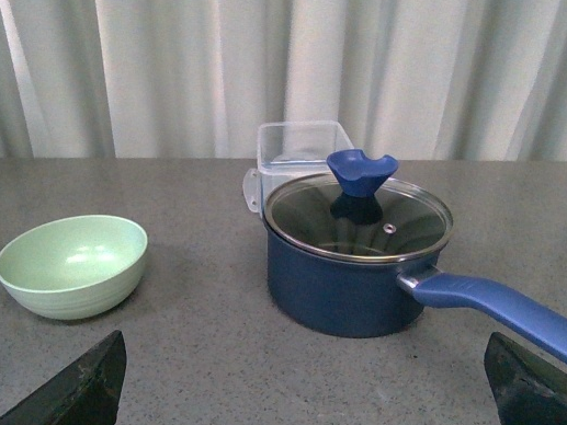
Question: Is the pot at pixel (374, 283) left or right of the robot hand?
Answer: Right.

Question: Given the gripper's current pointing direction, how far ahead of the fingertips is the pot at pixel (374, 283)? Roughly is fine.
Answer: ~20 cm.

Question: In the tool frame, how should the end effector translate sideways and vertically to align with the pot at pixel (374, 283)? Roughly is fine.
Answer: Right by 8 cm, then down by 13 cm.

